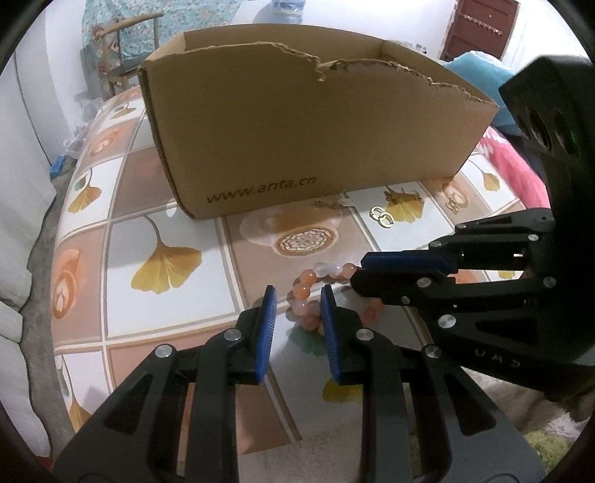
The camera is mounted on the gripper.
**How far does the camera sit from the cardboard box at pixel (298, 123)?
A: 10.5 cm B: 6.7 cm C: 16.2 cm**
A

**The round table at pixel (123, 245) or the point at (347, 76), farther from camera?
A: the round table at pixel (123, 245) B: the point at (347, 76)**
A

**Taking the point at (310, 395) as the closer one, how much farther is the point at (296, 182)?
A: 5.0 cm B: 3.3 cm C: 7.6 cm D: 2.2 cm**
A

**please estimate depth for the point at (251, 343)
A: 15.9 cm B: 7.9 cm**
B

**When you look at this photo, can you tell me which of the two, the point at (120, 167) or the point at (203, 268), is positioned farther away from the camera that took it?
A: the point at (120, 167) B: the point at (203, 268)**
A

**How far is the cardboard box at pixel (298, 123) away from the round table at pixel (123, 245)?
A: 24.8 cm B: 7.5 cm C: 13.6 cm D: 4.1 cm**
C

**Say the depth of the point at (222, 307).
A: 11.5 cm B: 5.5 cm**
A

